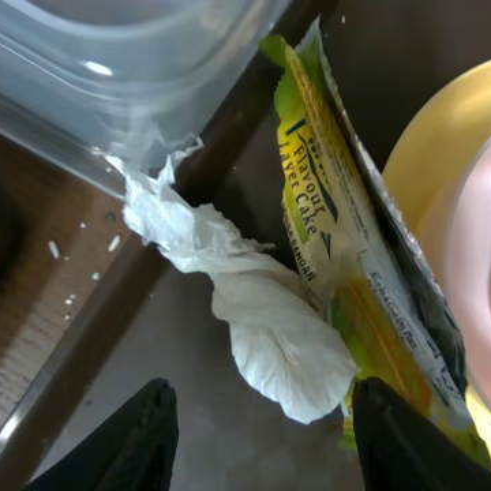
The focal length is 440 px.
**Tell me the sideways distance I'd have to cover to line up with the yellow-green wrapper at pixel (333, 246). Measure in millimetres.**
Looks like 24 millimetres right.

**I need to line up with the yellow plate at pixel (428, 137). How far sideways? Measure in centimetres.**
6.4 centimetres right, more or less.

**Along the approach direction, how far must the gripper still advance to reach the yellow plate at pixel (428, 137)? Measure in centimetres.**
9.9 centimetres more.

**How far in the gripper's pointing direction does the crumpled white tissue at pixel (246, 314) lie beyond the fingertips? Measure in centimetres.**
Still 4.1 centimetres.

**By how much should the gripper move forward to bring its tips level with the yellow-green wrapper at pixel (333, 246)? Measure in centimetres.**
It's 5.7 centimetres.

